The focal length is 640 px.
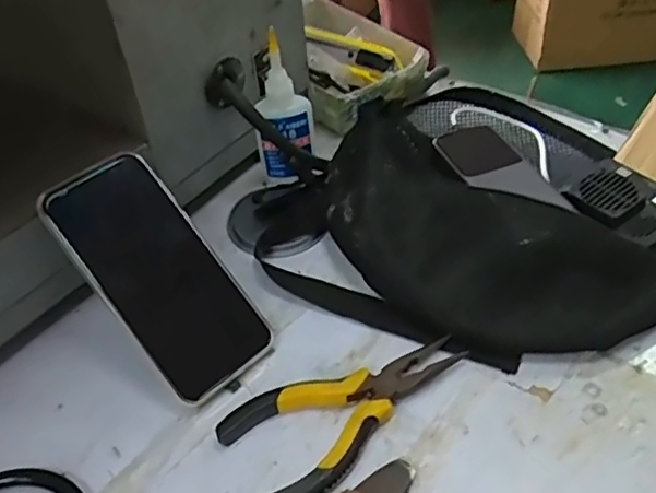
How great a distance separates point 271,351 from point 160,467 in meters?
0.10

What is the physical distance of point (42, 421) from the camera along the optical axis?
1.323 ft

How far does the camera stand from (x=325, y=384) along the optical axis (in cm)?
39.2

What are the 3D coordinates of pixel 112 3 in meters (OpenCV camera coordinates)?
(-0.132, -0.148, 0.390)

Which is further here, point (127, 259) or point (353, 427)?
point (127, 259)

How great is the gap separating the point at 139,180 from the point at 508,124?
12.75 inches

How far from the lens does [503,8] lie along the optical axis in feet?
7.97

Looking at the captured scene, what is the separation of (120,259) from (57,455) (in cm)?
12.3

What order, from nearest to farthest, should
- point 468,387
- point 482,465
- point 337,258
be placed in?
1. point 482,465
2. point 468,387
3. point 337,258

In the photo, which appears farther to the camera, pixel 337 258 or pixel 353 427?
pixel 337 258

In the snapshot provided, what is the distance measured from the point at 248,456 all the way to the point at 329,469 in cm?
5.5

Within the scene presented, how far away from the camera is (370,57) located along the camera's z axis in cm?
62.8

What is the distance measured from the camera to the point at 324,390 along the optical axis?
0.39 metres

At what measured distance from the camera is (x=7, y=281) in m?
0.40

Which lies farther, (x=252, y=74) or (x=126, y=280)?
(x=252, y=74)

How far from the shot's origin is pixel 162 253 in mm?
420

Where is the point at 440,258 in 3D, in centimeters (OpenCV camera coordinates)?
(7.4, 0.8, 42.4)

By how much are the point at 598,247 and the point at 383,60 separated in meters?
0.30

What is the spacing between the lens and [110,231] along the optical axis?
1.346ft

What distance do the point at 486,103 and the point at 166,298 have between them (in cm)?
33.2

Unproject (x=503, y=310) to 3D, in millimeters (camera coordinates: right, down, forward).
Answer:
(114, 42, 415)

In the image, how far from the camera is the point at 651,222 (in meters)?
0.45

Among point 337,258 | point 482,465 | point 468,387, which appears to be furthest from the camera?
point 337,258
